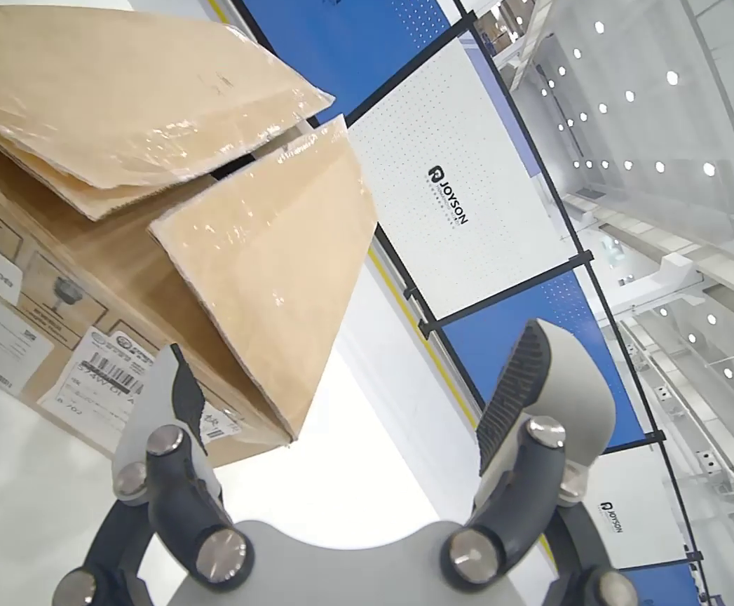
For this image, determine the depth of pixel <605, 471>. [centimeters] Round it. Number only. 246
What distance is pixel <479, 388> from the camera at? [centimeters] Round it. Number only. 264
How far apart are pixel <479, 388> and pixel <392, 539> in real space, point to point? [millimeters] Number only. 2408
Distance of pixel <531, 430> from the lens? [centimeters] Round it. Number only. 8
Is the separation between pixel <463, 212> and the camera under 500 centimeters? Yes.
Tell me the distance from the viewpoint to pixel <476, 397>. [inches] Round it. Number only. 102
